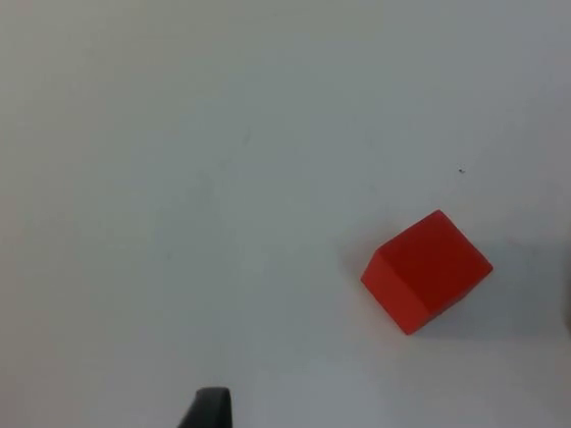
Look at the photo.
width of the red cube	0.07 m
